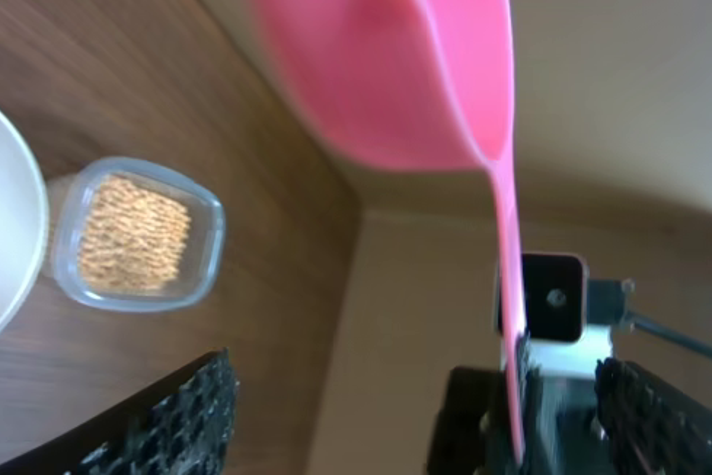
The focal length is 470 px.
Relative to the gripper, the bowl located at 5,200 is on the left.
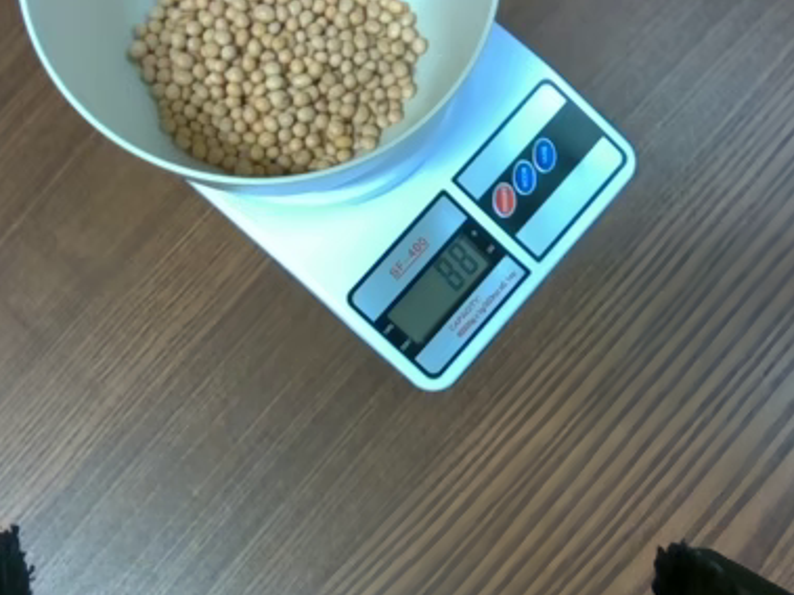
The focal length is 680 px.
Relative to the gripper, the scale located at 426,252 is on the right.
